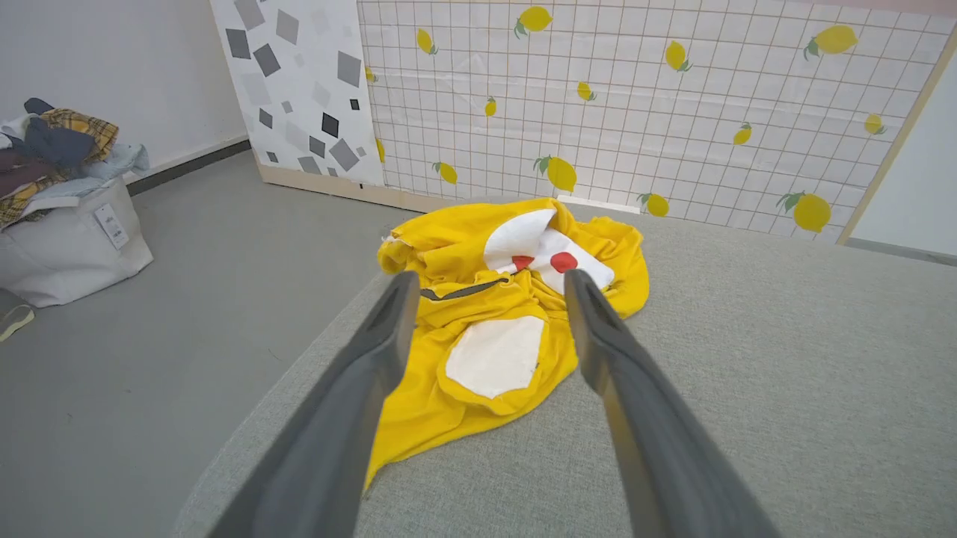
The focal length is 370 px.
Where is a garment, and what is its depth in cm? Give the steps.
Position in the image: (490, 252)
Endpoints: (436, 211), (527, 412)
Apparent size = √((527 − 436)² + (412 − 211)²) = 221 px
Physical size ≈ 18.2 cm
Depth = focal length × physical size / apparent size = 370 × 18.2 / 221 = 30.5 cm
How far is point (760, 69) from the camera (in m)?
0.732
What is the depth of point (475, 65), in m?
0.923
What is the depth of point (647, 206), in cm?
96.4
